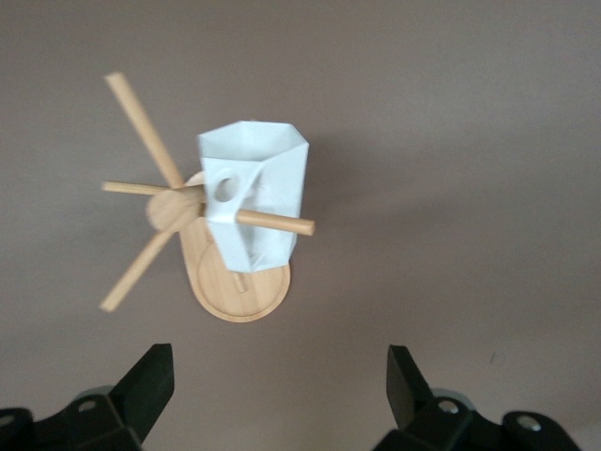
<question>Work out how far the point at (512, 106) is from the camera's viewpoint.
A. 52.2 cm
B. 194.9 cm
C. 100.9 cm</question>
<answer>A.</answer>
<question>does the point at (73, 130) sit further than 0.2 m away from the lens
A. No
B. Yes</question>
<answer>B.</answer>
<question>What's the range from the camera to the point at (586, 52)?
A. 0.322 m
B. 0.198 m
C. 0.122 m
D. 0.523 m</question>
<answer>D.</answer>
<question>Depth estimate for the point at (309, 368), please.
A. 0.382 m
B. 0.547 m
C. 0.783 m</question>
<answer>B.</answer>
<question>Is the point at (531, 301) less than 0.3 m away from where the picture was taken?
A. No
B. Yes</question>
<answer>A.</answer>
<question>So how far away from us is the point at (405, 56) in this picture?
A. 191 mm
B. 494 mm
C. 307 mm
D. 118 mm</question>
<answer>B.</answer>
